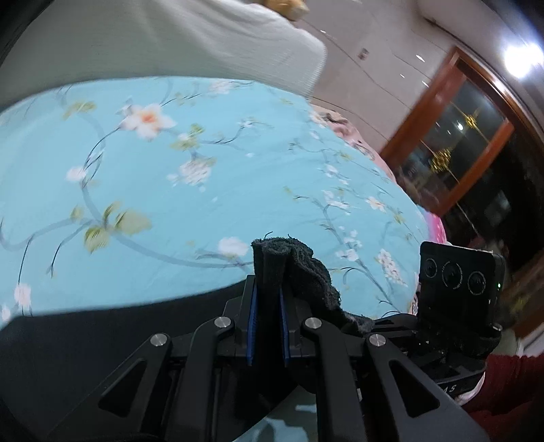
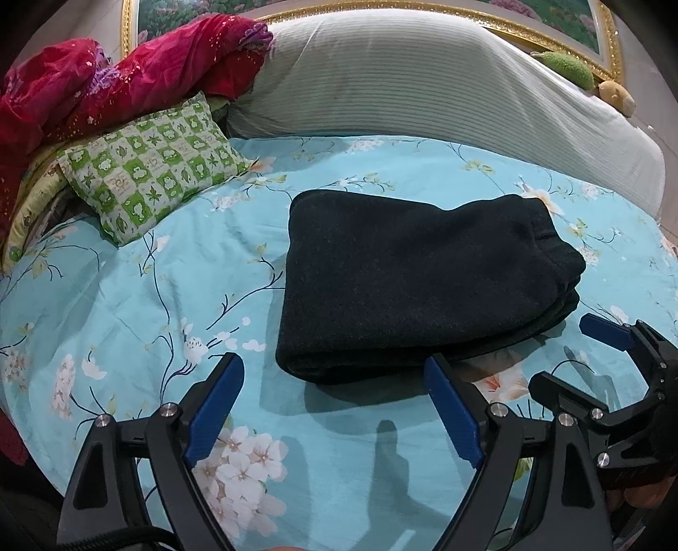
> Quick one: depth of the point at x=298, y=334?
0.123 metres
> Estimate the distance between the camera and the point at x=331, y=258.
0.157 metres
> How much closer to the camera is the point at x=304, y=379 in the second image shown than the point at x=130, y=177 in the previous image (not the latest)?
0.096 metres
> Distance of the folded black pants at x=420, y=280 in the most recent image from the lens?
0.156 metres
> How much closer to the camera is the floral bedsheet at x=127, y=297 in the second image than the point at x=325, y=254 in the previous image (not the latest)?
0.097 metres
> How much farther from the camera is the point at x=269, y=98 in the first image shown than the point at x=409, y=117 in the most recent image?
0.105 metres
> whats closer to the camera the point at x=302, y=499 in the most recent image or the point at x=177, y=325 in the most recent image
The point at x=302, y=499 in the most recent image
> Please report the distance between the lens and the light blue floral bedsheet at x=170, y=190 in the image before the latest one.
0.270 metres
